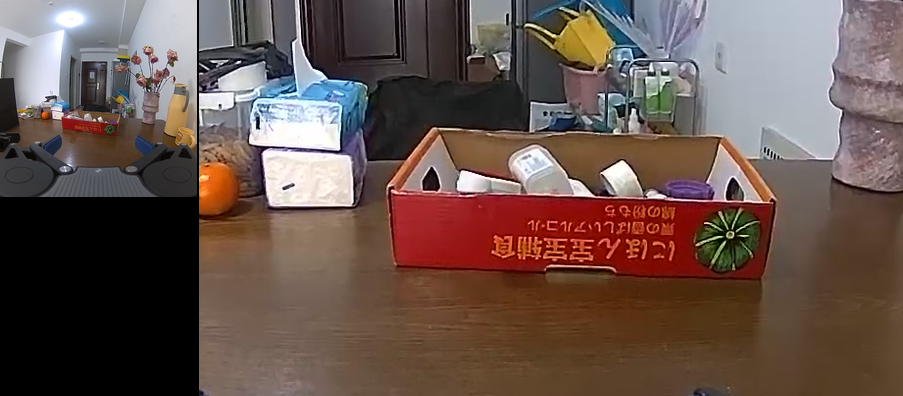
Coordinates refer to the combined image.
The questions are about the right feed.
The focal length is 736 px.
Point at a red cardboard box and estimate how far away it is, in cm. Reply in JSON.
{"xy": [583, 237], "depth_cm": 60.8}
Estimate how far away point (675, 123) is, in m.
2.362
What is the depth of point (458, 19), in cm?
497.8
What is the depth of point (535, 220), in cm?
60.8
